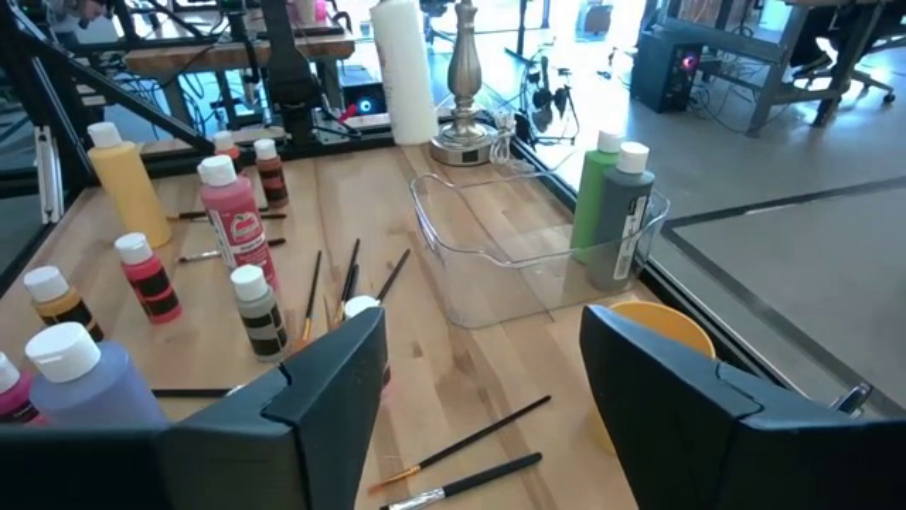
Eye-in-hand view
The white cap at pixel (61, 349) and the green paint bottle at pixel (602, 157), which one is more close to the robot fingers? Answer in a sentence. Between the white cap at pixel (61, 349) and the green paint bottle at pixel (602, 157), the end effector is closest to the white cap.
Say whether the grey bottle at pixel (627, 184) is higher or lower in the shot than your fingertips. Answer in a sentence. The grey bottle at pixel (627, 184) is higher in the shot.
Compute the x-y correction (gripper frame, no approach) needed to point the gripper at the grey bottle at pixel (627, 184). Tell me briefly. Shift 16.1cm right and 4.0cm down.
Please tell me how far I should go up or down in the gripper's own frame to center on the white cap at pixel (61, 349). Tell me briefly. Go 8.0cm down.
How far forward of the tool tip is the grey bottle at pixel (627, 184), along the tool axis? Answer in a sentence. Depth-wise, along the approach, the grey bottle at pixel (627, 184) lies in front of the fingers by 34.7cm.
